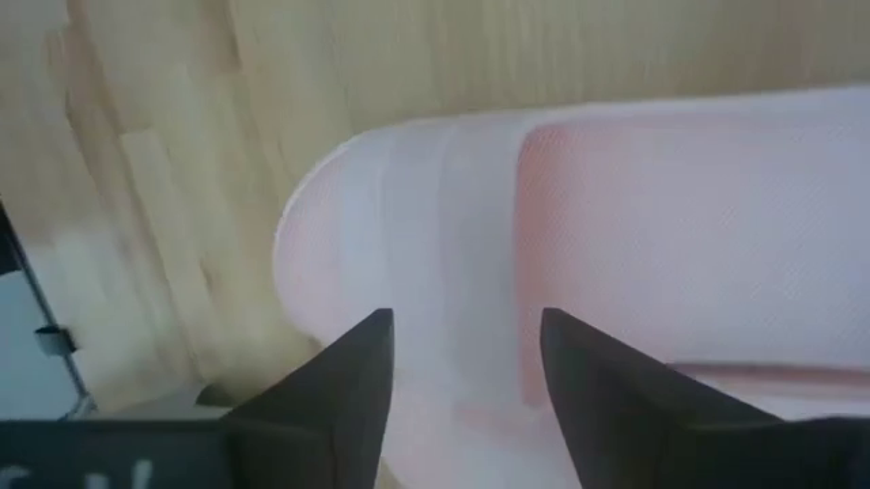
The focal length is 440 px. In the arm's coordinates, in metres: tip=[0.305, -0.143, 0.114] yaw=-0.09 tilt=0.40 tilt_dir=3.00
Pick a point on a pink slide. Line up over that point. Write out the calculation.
Pink slide: pixel (597, 258)
Going straight down, the gripper lands at: (551, 208)
Gap right in the picture ~ 0.025 m
Gap up in the picture ~ -0.001 m
Picture right, in the arm's axes = (cos(yaw), sin(yaw)) = (cos(-0.09), sin(-0.09)) = (0.996, -0.090)
Picture up, in the arm's axes = (-sin(yaw), cos(yaw)) = (0.090, 0.996)
Move = gap right * picture right + gap up * picture up = 0.025 * (0.996, -0.090) + (-0.001) * (0.090, 0.996) = (0.025, -0.003) m
New position = tip + move = (0.305, -0.143) + (0.025, -0.003) = (0.330, -0.146) m
Distance to move = sqrt(0.025**2 + (-0.003)**2) = 0.025 m
Lined up before the move (within 0.02 m)? 0.025 >= 0.02, so no
